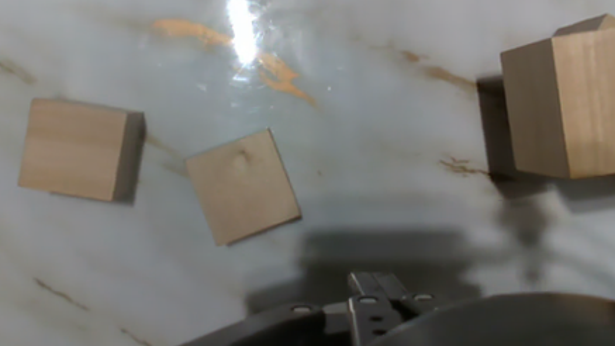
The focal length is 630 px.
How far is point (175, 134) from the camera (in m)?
0.385
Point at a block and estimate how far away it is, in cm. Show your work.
Position in the image: (237, 173)
Opposite edges: (226, 143), (258, 231)
Apparent size = √((258 - 226)² + (231 - 143)²) = 94 px
Physical size ≈ 4.9 cm
Distance = focal length · physical size / apparent size = 630 · 4.9 / 94 = 32.8 cm
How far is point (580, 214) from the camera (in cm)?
38.3
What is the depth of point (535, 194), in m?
0.383
